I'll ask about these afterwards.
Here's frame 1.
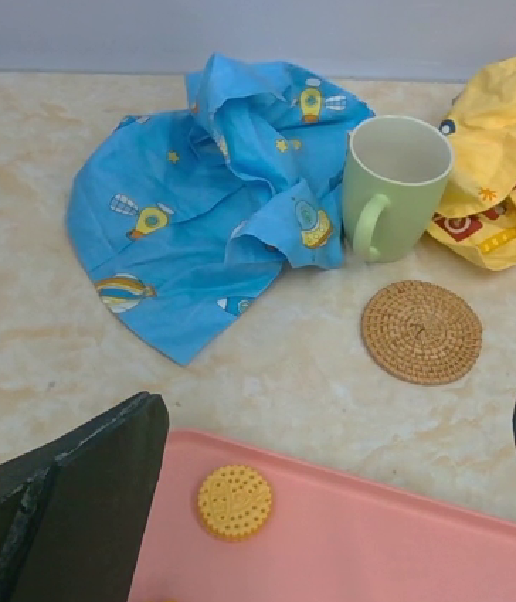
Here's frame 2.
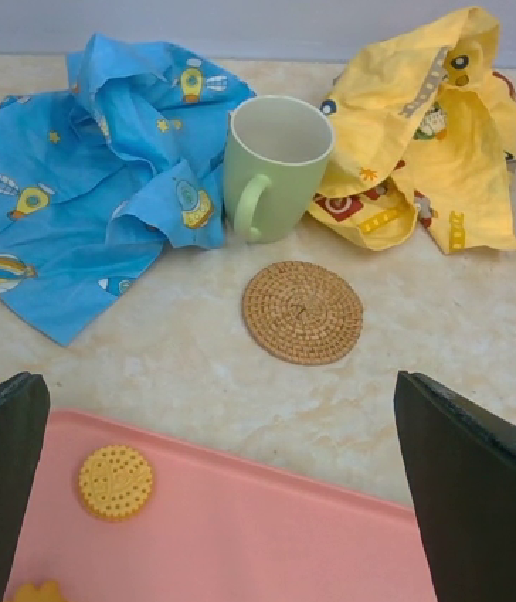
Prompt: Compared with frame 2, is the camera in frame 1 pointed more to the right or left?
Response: left

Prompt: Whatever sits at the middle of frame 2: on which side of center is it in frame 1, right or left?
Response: right

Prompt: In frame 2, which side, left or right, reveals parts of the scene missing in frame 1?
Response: right

